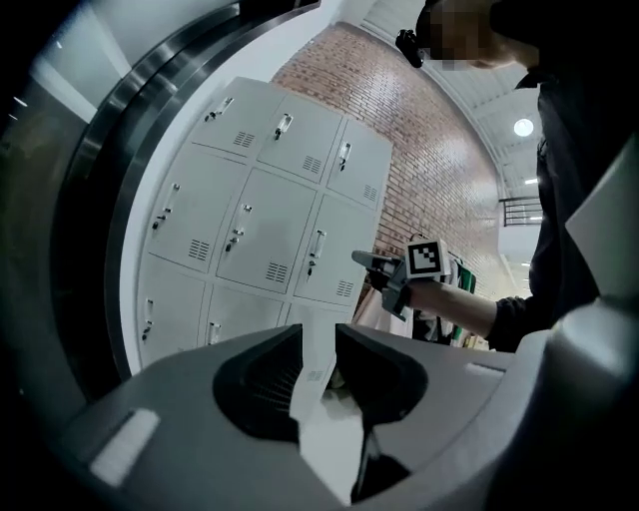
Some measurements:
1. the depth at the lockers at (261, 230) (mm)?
511 mm
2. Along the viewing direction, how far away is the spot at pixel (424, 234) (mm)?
1412 mm
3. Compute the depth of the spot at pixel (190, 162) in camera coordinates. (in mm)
404 mm
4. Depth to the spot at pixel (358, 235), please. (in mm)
639 mm
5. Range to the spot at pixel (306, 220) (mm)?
561 mm
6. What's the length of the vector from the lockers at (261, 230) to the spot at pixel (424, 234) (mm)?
1608 mm
